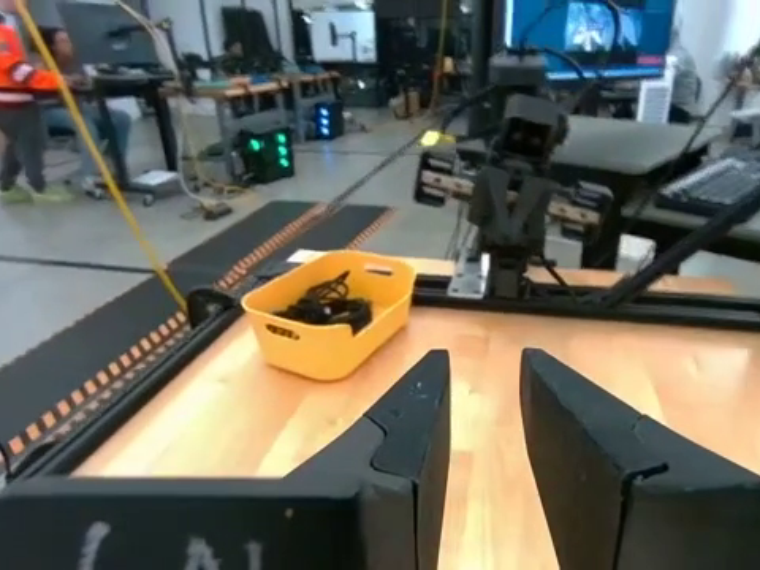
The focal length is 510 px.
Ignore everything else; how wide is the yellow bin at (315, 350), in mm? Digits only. 218
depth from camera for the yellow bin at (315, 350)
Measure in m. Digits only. 0.545
